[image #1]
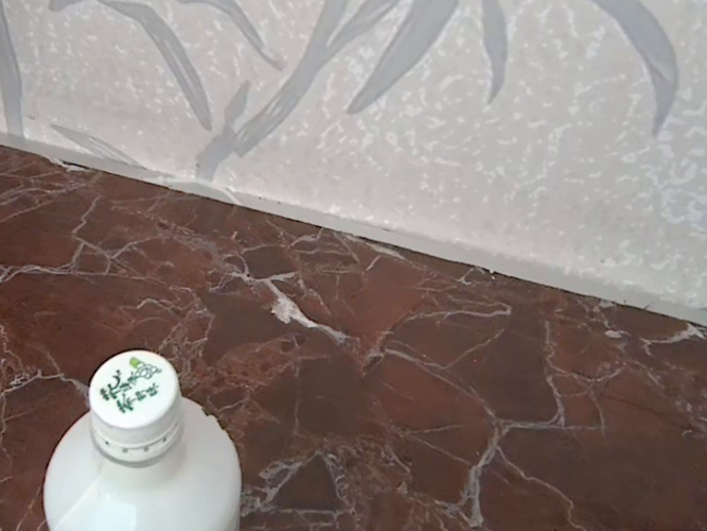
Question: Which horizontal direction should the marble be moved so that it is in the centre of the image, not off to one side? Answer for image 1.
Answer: left

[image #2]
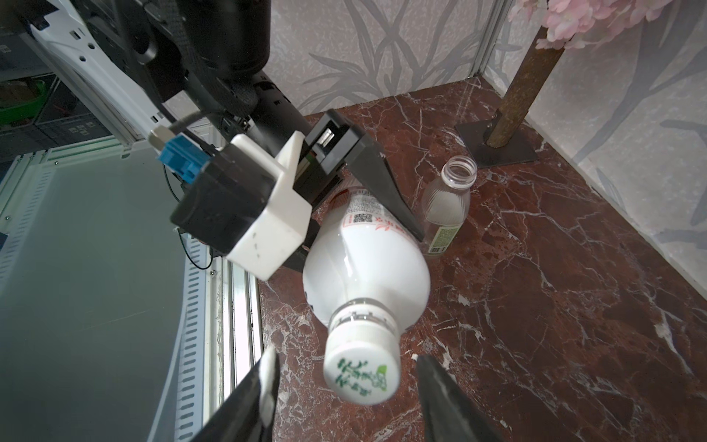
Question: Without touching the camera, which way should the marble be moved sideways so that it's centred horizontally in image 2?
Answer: left

